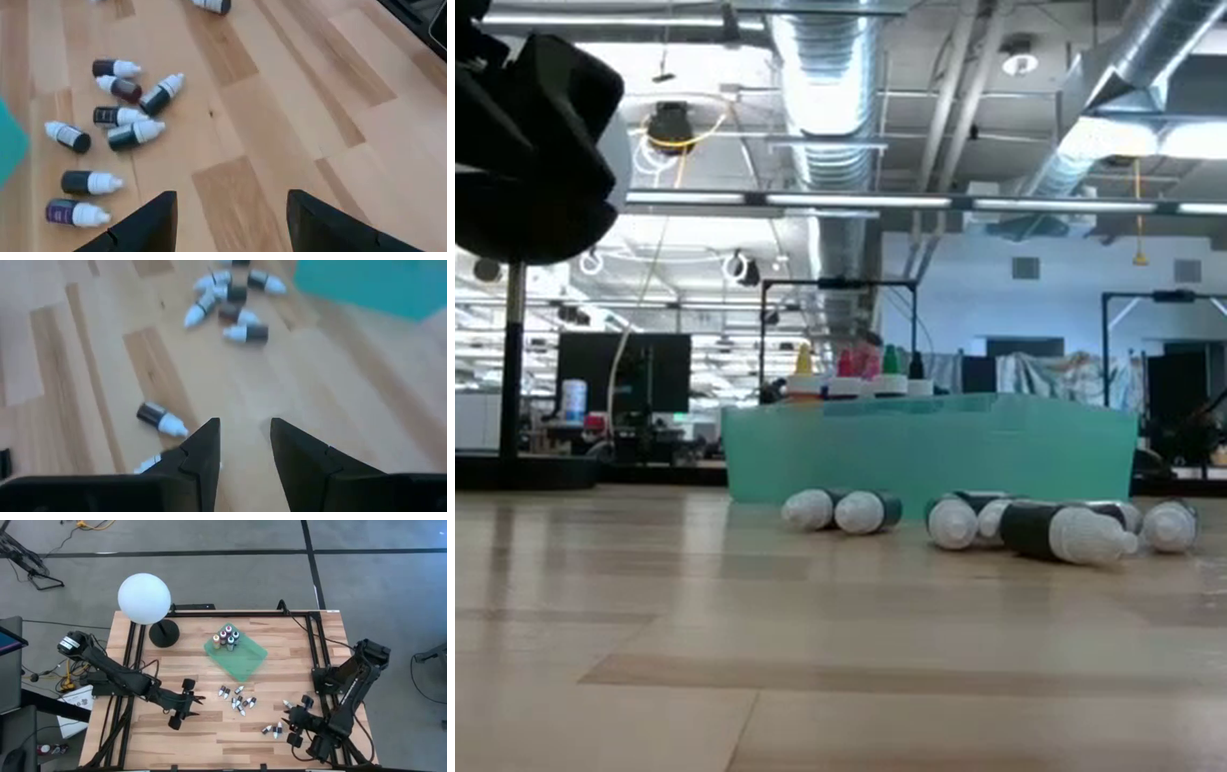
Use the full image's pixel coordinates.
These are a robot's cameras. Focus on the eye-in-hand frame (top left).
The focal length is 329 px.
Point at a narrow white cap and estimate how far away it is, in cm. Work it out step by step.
Position in the image: (113, 181)
Edge pixels: (87, 182), (122, 182)
Size in pixels = 122 − 87 = 35 px
Real size ≈ 2.6 cm
Distance = focal length × real size ÷ size in pixels = 329 × 2.6 ÷ 35 = 24.4 cm
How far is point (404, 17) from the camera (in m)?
0.305
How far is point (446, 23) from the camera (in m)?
0.255
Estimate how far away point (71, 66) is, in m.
0.350
